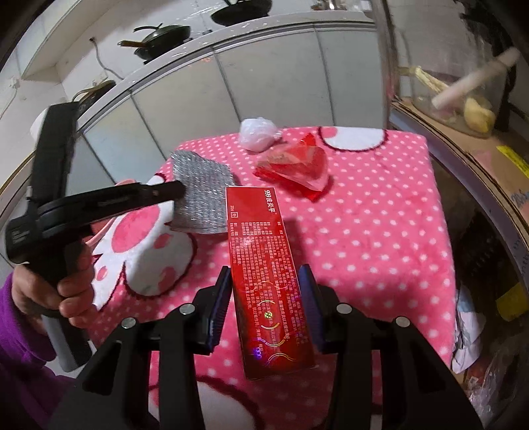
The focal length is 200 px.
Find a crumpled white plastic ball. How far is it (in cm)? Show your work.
Location: (258, 136)
Edge pixels: (238, 135), (281, 135)
Size in pixels = 281 - 238 = 43 px
Actual size ≈ 6.9 cm
Depth = focal length · actual size / size in pixels = 200 · 6.9 / 43 = 32.1 cm
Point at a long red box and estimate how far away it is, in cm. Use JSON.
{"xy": [261, 245], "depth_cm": 12.6}
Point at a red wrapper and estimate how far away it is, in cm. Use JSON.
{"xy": [298, 169], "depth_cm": 19.8}
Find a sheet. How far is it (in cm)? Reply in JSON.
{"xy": [202, 195], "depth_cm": 21.9}
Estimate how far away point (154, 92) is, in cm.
62.4
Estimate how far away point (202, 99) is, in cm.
68.7
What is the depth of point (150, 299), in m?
0.19
